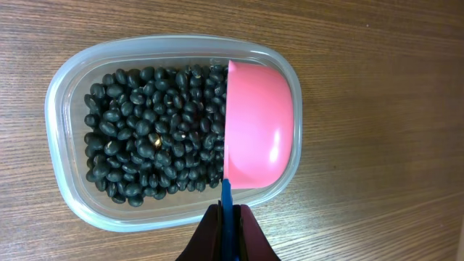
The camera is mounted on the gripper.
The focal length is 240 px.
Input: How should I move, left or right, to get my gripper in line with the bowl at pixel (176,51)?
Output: left
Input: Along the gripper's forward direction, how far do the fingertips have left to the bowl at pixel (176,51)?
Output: about 2.9 in
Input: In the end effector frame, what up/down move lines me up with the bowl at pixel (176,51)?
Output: up by 2.2 in
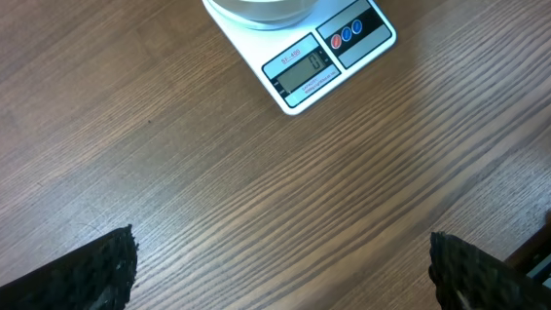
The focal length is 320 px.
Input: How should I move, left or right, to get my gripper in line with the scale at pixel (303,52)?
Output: right
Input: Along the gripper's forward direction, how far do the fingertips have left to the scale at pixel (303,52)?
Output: about 10.5 in
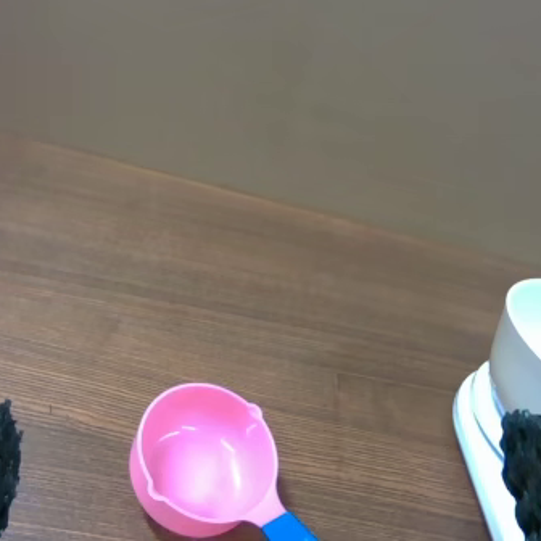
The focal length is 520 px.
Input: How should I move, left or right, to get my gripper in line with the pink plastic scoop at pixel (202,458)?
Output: left
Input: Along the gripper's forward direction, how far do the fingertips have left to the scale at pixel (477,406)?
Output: about 7.5 in
